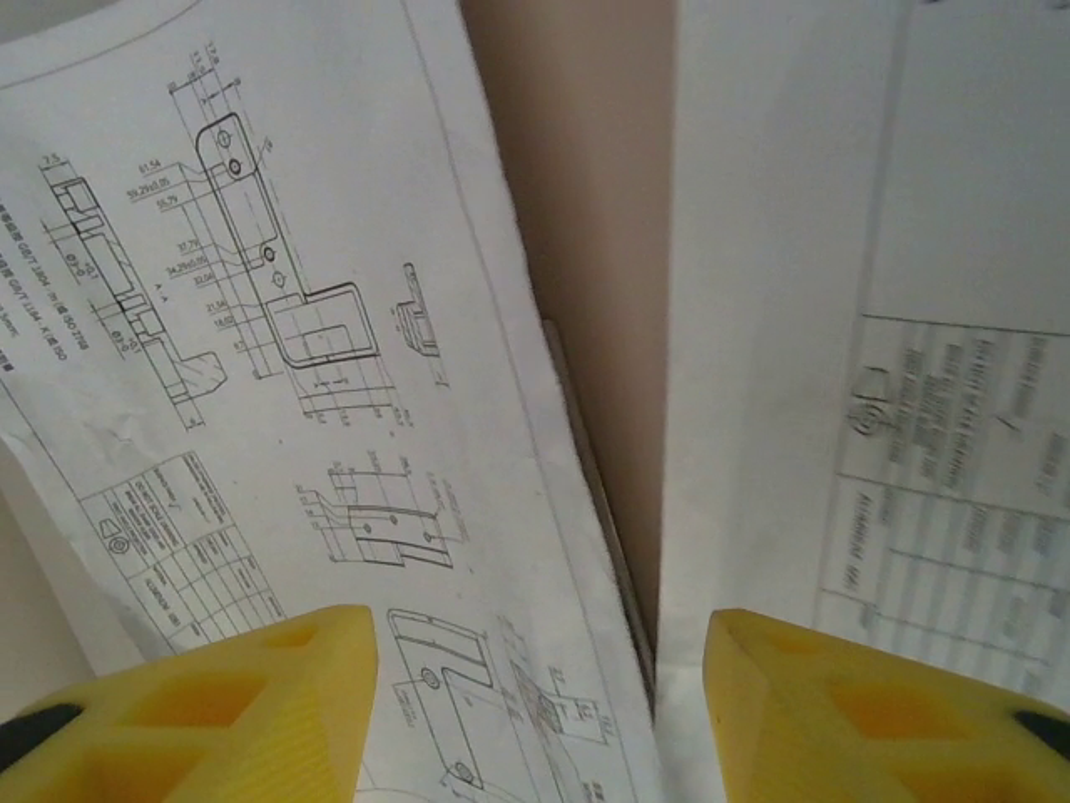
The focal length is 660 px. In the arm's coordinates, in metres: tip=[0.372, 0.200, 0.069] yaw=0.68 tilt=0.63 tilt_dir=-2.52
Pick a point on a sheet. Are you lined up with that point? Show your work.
Sheet: at (280, 400)
Where the gripper would land, going straight down: (690, 483)
Gap right in the image ≈ -0.137 m
Gap up in the image ≈ -0.018 m (measured parallel to the ground, though from here the point appears above the landing spot)
Image right, in the arm's axes = (cos(yaw), sin(yaw)) = (cos(0.68), sin(0.68)) = (0.778, 0.629)
Image up, in the arm's axes = (-sin(yaw), cos(yaw)) = (-0.629, 0.778)
Move = gap right * image right + gap up * image up = -0.137 * (0.778, 0.629) + (-0.018) * (-0.629, 0.778) = (-0.095, -0.100) m
Target = tip + move = (0.372, 0.200) + (-0.095, -0.100) = (0.277, 0.100) m
Distance to move = sqrt((-0.095)^2 + (-0.100)^2) = 0.138 m
Lined up (within 0.02 m)? 0.138 >= 0.02, so no
